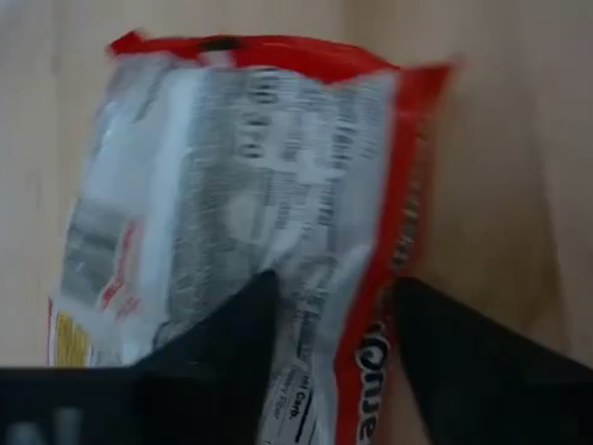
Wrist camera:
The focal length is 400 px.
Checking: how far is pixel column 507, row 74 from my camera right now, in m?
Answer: Roughly 0.091 metres from the viewpoint.
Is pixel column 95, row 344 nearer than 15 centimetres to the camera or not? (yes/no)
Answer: yes
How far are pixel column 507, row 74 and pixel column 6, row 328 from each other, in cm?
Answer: I get 19.3 centimetres.
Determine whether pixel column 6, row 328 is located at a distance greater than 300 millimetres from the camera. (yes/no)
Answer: no
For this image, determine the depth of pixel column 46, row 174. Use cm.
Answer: 15.2 centimetres or so.
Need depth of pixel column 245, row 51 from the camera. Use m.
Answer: 0.104 metres or so.
